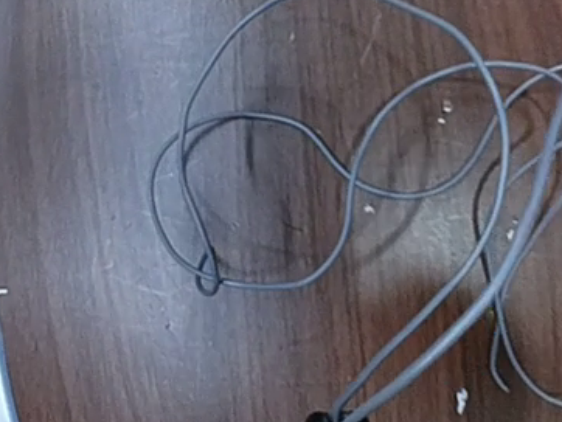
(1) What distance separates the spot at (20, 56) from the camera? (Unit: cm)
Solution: 19.4 centimetres
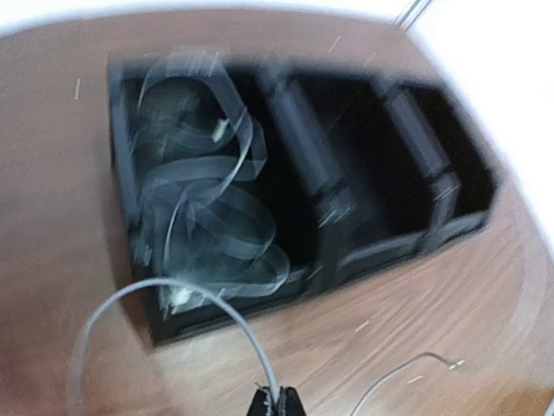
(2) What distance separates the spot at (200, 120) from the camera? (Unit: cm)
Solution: 27.9 centimetres
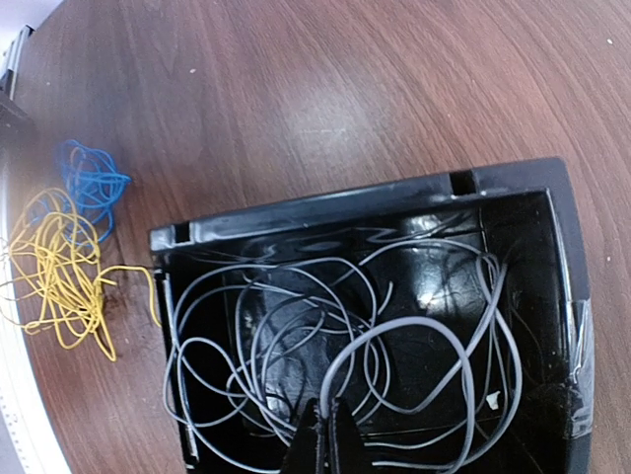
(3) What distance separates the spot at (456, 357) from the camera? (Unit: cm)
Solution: 15.0 centimetres
